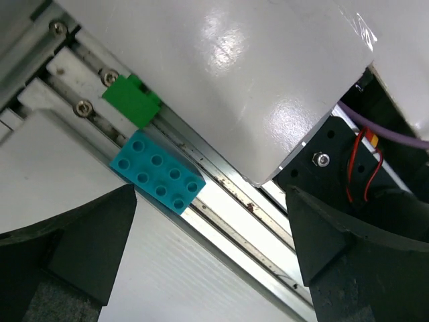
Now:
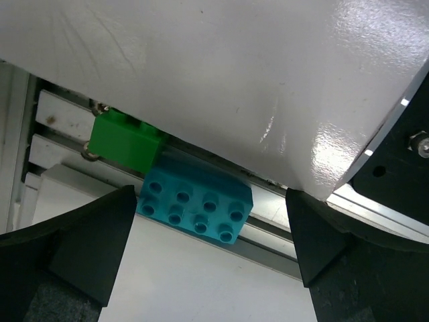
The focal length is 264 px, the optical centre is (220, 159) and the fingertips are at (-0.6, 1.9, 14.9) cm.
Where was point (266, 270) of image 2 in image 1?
[199, 248]
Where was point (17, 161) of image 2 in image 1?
out of view
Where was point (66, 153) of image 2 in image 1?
[58, 103]
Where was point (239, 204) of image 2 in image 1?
[196, 179]
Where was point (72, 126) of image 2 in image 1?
[77, 83]
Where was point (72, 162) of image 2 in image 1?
[61, 113]
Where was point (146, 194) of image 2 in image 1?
[127, 149]
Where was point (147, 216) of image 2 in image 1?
[117, 170]
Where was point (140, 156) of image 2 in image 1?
[143, 115]
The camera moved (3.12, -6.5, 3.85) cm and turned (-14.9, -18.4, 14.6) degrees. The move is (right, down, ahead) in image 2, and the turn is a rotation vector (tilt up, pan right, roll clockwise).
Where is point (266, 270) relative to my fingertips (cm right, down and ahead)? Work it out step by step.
Match in image 1: (199, 248)
Lens distortion: small
Without the rotation = (199, 248) rotated by (14.9, 18.4, -14.6) degrees = (298, 170)
Disparity in y = 170 - 270 = -100 px
Pixels from centre = 170 - 159 = 11 px
Depth = (focal length × move down - pixels from centre × move ahead) / disparity = (264 × (-6.5) - 11 × 3.85) / (-100) = (-1716 - 42.35) / (-100) = -1758.35 / (-100) = 17.6 cm
Right of the camera = (x - centre x) × depth / focal length = (266 - 220) × 17.6 / 264 = 3.1 cm
Down from the camera = (y - centre y) × depth / focal length = (270 - 159) × 17.6 / 264 = 7.4 cm
From the fingertips = (right, down, depth) - fingertips = (3.1, 7.4, 17.6) - (-0.6, 1.9, 14.9) = (3.7, 5.5, 2.7) cm
Is that point where the fingertips would close? no
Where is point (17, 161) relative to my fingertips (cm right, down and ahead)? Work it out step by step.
Match in image 1: out of view, so can't triangulate
Depth by eye ≈ 20.4 cm
Right of the camera ≈ -15.9 cm
Down from the camera ≈ 0.2 cm
From the fingertips = (right, down, depth) - fingertips = (-15.9, 0.2, 20.4) - (-0.6, 1.9, 14.9) = (-15.3, -1.7, 5.5) cm
Is that point where the fingertips would close? no
